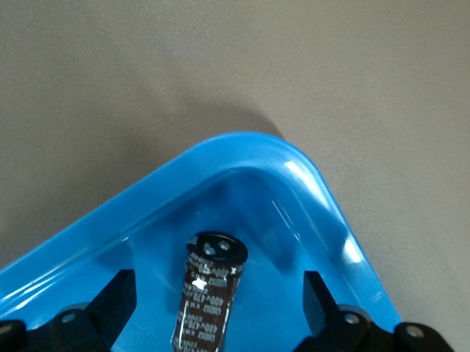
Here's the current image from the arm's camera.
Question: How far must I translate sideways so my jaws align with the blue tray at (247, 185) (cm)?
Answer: About 1.5 cm right, I think.

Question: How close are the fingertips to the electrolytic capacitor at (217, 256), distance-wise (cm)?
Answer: Close to 4.4 cm.

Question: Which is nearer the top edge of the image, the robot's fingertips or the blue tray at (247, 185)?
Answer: The blue tray at (247, 185) is closer to the top edge than the robot's fingertips.

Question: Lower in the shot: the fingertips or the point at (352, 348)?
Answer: In the shot, the point at (352, 348) appears lower than the fingertips.

